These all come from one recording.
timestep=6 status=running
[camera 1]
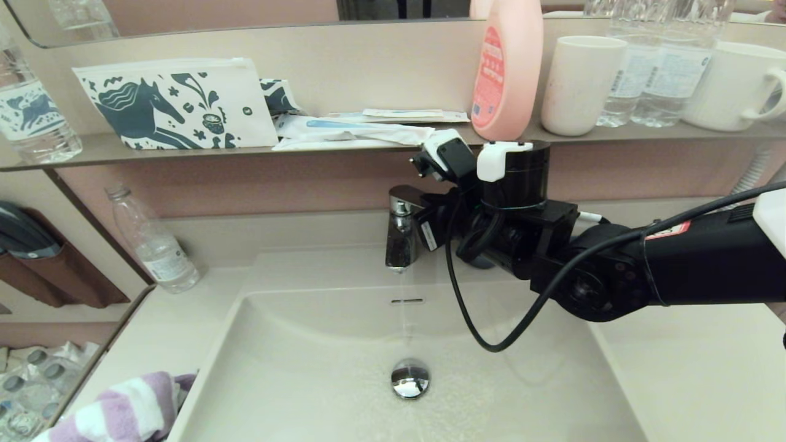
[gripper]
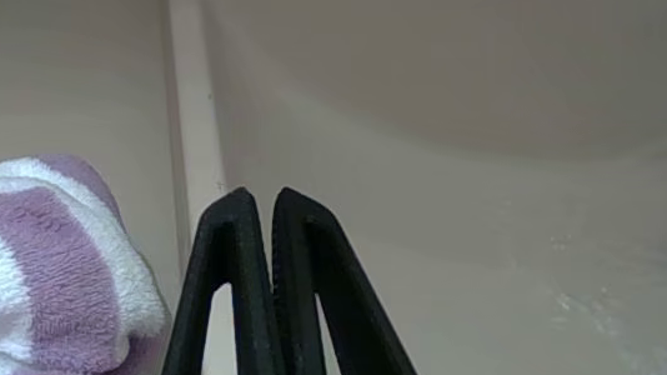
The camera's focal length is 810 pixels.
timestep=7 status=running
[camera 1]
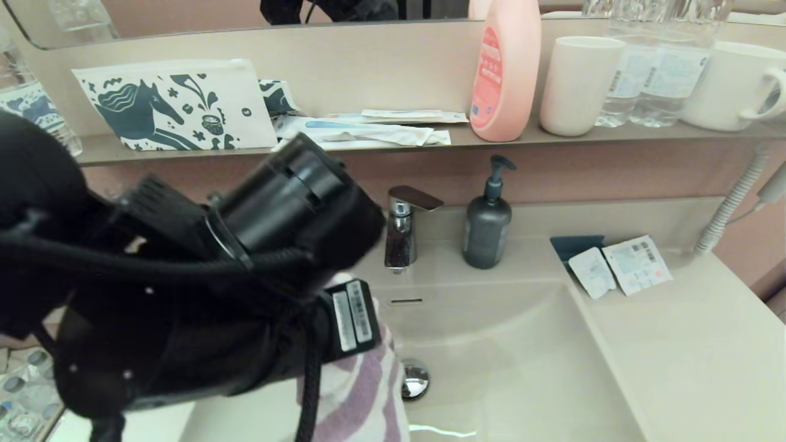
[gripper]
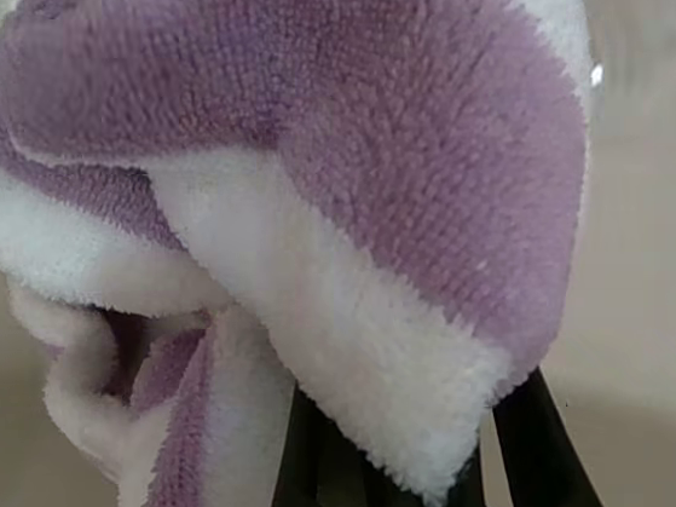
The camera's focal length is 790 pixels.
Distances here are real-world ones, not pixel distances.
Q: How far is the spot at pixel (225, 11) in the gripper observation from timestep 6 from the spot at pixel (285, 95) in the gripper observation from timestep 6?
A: ~5.9 cm
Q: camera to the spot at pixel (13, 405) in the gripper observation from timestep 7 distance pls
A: Close to 34.5 cm.
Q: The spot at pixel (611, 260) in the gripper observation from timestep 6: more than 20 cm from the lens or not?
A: Yes
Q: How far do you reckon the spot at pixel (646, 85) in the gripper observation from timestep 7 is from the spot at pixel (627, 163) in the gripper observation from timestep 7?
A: Approximately 4.2 cm.
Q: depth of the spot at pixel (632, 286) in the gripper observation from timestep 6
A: Roughly 43.5 cm.
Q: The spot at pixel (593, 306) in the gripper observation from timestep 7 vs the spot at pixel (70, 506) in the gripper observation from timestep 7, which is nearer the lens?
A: The spot at pixel (70, 506) in the gripper observation from timestep 7 is nearer.
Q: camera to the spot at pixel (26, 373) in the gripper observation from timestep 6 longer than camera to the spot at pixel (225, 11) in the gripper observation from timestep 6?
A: No
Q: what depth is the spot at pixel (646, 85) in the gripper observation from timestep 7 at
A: Roughly 42.8 cm from the viewpoint.
